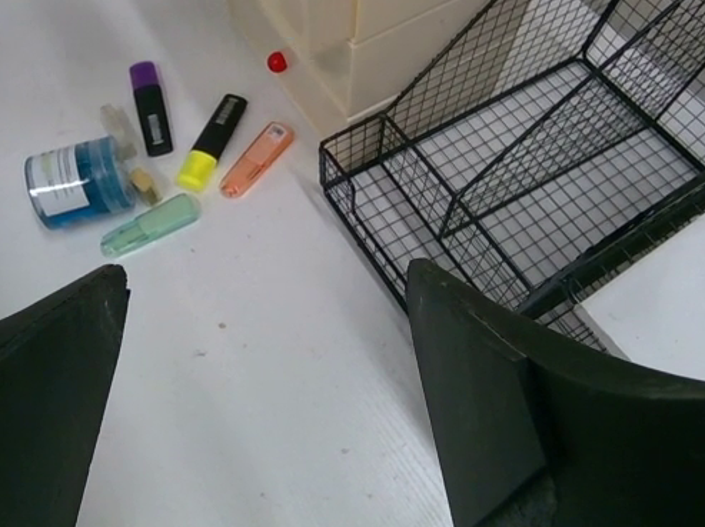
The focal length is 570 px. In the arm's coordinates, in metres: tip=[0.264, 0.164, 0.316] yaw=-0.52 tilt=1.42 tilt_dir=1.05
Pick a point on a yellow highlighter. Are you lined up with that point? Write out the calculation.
Yellow highlighter: at (205, 154)
Going straight down, the gripper lands at: (285, 441)
Offset right in the image ≈ -0.070 m
Offset up in the image ≈ 0.234 m
Image right, in the arm's axes = (cos(yaw), sin(yaw)) = (cos(-0.52), sin(-0.52)) = (0.868, -0.497)
Image up, in the arm's axes = (-sin(yaw), cos(yaw)) = (0.497, 0.868)
Move = offset right · image right + offset up · image up = -0.070 · (0.868, -0.497) + 0.234 · (0.497, 0.868) = (0.056, 0.238) m
Target = tip + move = (0.264, 0.164) + (0.056, 0.238) = (0.320, 0.402) m
Distance to move = √(0.056² + 0.238²) = 0.244 m
Lined up (within 0.02 m)? 0.244 ≥ 0.02, so no
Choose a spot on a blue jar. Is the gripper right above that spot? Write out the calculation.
Blue jar: at (77, 183)
Going straight down, the gripper lands at: (285, 441)
Offset right in the image ≈ -0.161 m
Offset up in the image ≈ 0.181 m
Image right, in the arm's axes = (cos(yaw), sin(yaw)) = (cos(-0.52), sin(-0.52)) = (0.868, -0.497)
Image up, in the arm's axes = (-sin(yaw), cos(yaw)) = (0.497, 0.868)
Move = offset right · image right + offset up · image up = -0.161 · (0.868, -0.497) + 0.181 · (0.497, 0.868) = (-0.050, 0.237) m
Target = tip + move = (0.264, 0.164) + (-0.050, 0.237) = (0.214, 0.401) m
Distance to move = √((-0.050)² + 0.237²) = 0.242 m
Lined up (within 0.02 m)? 0.242 ≥ 0.02, so no
